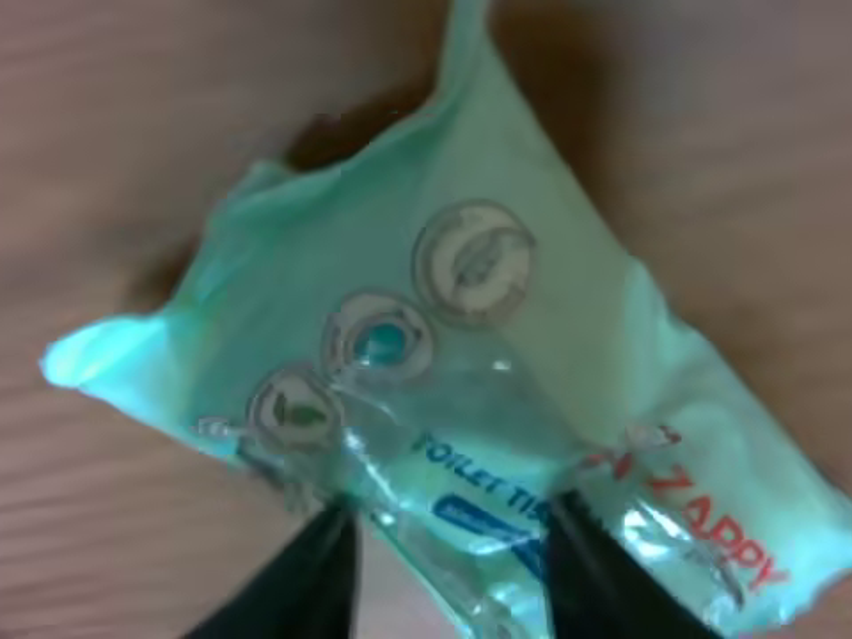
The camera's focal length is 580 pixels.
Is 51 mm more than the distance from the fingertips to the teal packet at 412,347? yes
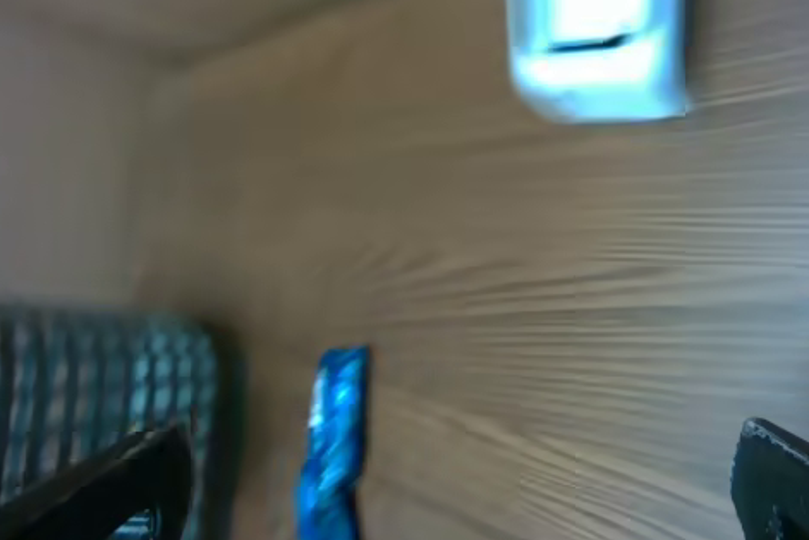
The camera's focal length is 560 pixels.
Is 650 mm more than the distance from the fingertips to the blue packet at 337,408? yes
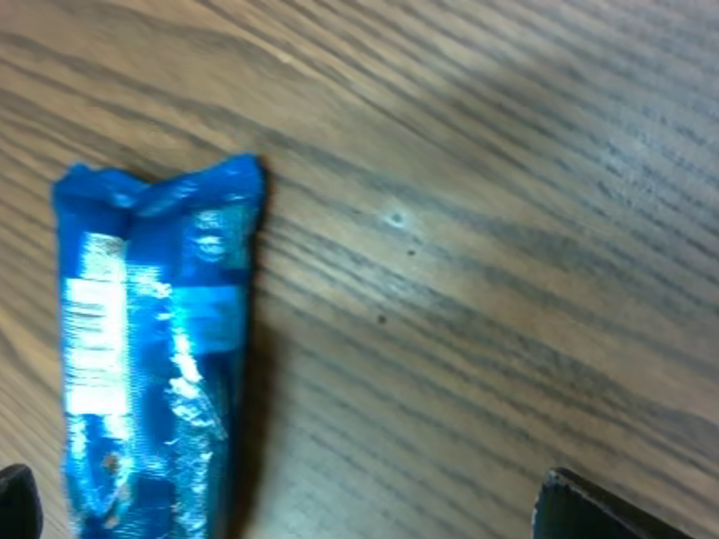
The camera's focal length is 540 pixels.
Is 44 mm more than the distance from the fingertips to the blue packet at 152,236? no
